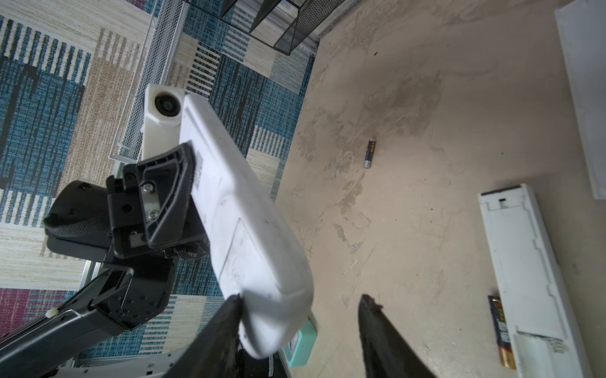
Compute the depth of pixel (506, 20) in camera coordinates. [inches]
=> ~8.2 in
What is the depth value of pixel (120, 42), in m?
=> ~0.511 m
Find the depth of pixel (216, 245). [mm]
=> ~112 mm
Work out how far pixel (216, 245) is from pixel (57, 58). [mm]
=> ~675 mm
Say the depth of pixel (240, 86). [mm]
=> ~637 mm
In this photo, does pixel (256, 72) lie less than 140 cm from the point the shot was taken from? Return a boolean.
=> True
